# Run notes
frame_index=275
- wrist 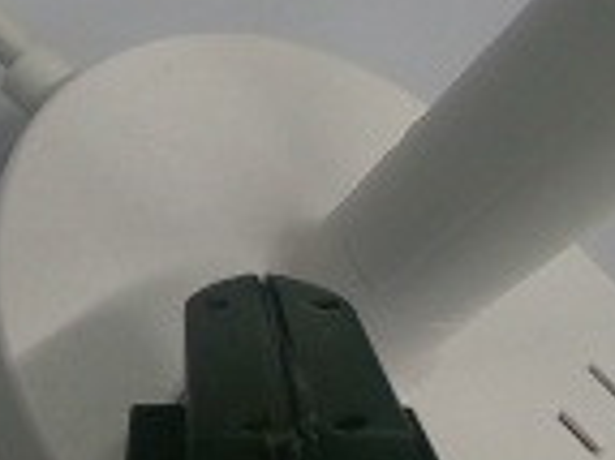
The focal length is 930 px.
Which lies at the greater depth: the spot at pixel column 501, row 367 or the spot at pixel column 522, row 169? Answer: Farther: the spot at pixel column 501, row 367
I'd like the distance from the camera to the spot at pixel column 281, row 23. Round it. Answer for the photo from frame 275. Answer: It's 21 cm away.
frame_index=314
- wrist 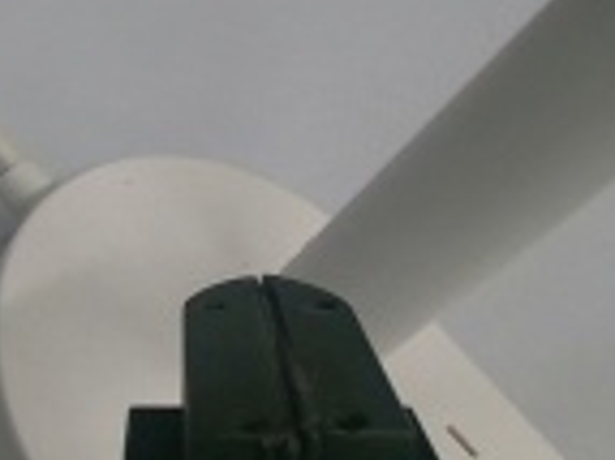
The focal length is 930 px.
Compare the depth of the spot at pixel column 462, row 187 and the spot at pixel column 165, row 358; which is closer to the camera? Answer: Going with the spot at pixel column 462, row 187.
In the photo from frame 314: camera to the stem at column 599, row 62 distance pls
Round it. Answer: About 11 cm.
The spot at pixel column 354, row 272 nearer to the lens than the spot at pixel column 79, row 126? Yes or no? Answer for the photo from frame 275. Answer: yes
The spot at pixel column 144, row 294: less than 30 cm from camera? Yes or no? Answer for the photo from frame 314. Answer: yes
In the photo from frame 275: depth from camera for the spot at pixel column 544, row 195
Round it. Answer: That's 10 cm.
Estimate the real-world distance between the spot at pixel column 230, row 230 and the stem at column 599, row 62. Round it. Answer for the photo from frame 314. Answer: Approximately 9 cm.
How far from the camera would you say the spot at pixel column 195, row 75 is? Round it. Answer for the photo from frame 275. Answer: About 14 cm from the camera.
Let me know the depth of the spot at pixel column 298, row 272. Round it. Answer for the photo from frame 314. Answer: It's about 14 cm away.
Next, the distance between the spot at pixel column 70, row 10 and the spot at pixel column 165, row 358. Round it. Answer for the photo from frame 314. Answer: I get 13 cm.
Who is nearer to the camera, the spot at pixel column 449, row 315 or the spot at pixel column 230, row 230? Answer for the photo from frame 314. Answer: The spot at pixel column 230, row 230 is nearer.
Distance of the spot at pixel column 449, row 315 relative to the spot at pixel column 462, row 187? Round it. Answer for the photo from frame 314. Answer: About 14 cm.
